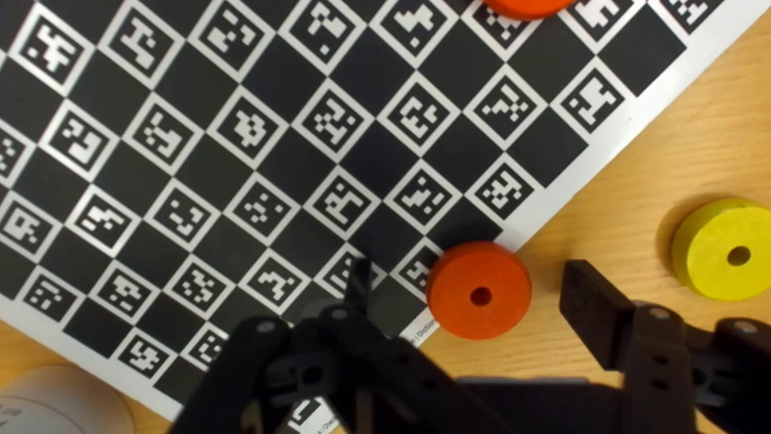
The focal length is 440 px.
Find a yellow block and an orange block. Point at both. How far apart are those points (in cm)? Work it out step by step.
Yellow block: at (726, 256), depth ≈ 15.4 cm
Orange block: at (458, 310), depth ≈ 15.6 cm
Difference across the image ≈ 9.5 cm
Depth difference = 15.6 - 15.4 = 0.2 cm
Total distance = √(difference across the image² + depth difference²) = √(9.5² + 0.2²) = 9.5 cm
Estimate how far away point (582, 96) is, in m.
0.14
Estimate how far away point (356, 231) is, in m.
0.16
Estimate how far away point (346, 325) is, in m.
0.11
